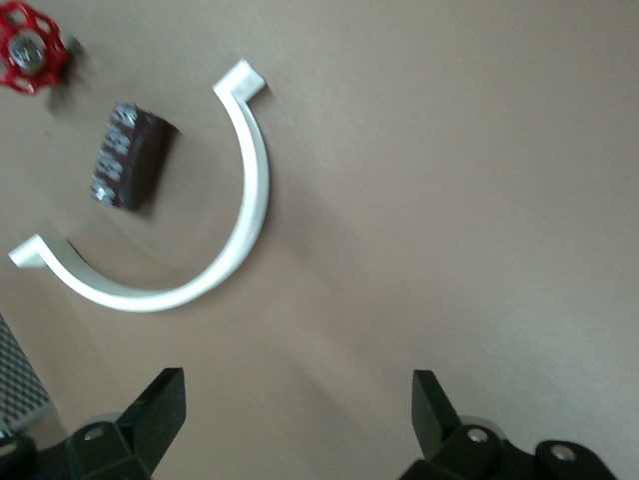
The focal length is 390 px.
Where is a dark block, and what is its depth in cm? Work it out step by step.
Pixel: (128, 156)
Endpoints: (115, 206), (146, 112)
Apparent size = sqrt((146 - 115)^2 + (206 - 112)^2) = 99 px
Real size: about 5.9 cm
Distance from the camera = focal length * real size / apparent size = 390 * 5.9 / 99 = 23.2 cm
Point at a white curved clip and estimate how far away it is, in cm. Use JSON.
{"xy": [204, 283], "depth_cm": 23.3}
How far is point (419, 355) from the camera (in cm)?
24.5
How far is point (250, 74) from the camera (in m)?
0.22
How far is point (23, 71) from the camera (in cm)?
23.1
